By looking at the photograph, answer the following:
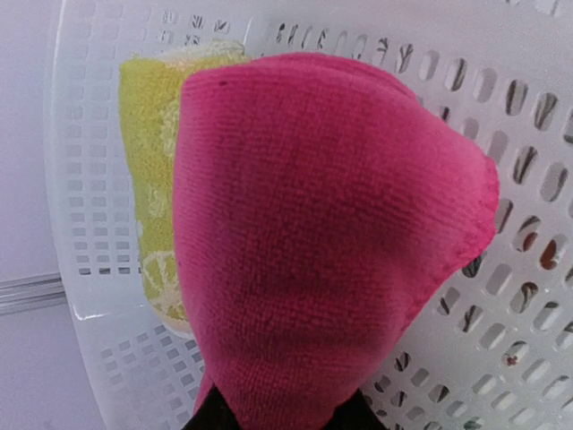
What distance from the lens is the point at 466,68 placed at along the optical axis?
0.075 meters

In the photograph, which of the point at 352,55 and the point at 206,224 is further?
the point at 352,55

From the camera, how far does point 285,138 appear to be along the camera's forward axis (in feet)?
0.174

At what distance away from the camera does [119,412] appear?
13.4 cm

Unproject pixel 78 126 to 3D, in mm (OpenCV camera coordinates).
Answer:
(-107, -44, 131)

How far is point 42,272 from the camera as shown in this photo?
316mm

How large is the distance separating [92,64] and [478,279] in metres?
0.187

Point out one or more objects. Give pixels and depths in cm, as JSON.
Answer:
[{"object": "basket floor", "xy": [537, 134], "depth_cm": 6.2}, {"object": "rolled yellow-green towel", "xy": [150, 161], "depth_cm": 9.6}, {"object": "pink towel", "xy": [331, 242], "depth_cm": 5.4}]

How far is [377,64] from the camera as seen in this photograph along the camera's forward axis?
98 millimetres

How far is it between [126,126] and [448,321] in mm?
129

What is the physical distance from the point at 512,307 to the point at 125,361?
209 mm

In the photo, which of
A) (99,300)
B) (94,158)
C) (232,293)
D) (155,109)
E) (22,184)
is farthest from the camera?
(22,184)

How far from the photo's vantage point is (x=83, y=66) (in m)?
0.118

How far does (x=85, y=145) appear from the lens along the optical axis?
0.137m

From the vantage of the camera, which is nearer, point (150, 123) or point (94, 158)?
point (150, 123)

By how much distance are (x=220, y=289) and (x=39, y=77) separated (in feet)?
1.148

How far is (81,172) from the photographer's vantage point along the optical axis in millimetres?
143

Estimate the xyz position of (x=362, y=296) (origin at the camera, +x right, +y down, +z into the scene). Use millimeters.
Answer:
(15, 16, 55)
